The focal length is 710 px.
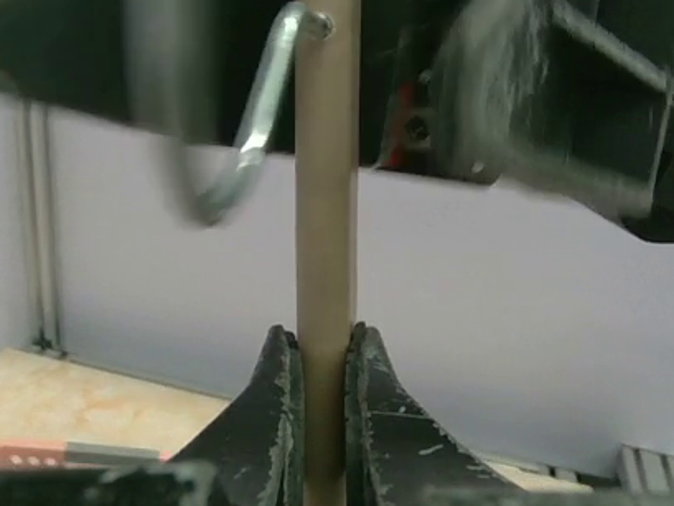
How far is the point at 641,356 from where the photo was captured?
763 mm

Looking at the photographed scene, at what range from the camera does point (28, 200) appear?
2.786 feet

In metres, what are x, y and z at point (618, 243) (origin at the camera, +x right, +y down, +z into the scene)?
(0.285, -0.010, 0.721)

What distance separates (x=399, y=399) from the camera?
4.07 inches

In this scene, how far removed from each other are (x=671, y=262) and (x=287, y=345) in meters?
0.682

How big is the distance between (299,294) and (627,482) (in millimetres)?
760

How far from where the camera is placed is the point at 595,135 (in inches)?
5.62

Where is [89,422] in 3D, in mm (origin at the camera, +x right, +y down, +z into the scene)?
(-267, 183, 764)

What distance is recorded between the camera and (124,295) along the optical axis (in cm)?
89.6

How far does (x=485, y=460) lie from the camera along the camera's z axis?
0.081m

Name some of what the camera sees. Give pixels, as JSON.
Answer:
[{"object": "hanger", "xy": [327, 185]}]

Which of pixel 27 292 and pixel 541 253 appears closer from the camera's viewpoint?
pixel 541 253

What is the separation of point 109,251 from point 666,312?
63.9 cm

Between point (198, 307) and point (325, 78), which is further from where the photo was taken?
point (198, 307)

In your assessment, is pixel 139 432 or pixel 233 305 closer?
pixel 139 432

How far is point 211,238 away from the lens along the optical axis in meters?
0.832

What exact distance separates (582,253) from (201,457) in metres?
0.707

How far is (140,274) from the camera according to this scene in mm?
876
